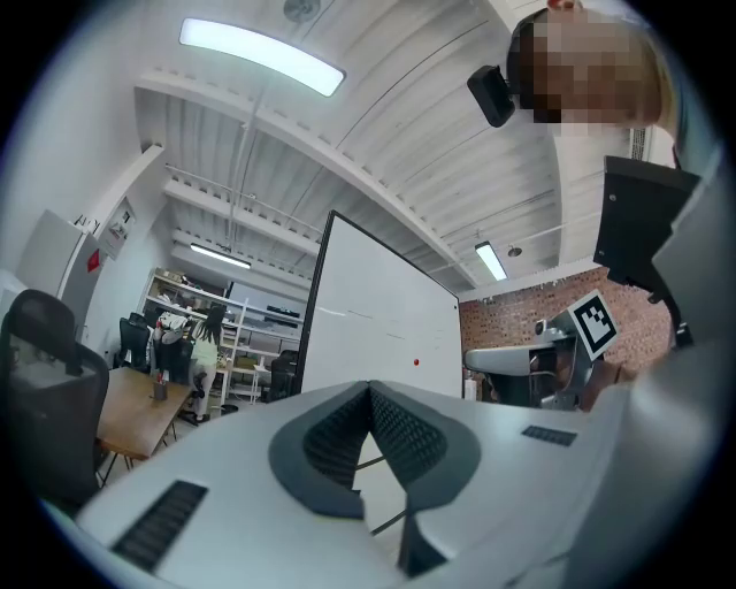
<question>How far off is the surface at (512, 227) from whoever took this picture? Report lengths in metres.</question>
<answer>The camera is 2.277 m from the surface at (512, 227).</answer>
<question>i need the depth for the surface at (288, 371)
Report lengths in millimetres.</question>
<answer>The depth is 2310 mm.</answer>
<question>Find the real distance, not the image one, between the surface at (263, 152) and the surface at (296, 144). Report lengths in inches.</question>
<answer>It comes to 24.0 in.</answer>
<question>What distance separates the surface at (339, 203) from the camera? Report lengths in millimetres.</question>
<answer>Estimated at 2276 mm.</answer>
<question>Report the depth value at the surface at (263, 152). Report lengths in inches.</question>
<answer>59.0 in or so.</answer>
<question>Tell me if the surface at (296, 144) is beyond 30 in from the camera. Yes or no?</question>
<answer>yes</answer>
